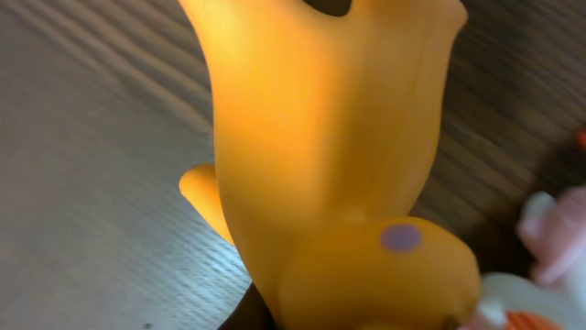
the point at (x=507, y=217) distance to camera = 14.3cm.
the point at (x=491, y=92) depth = 13.7cm.
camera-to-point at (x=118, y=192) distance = 15.4cm.
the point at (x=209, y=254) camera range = 15.5cm.
